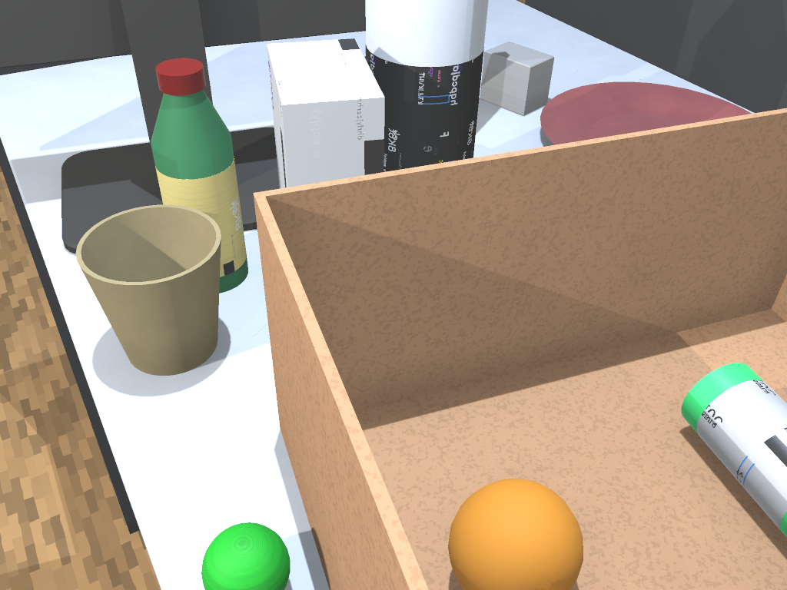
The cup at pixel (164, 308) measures 7 centimeters across.
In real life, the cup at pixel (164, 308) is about 11 centimeters long.
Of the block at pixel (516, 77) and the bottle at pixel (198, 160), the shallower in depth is the bottle.
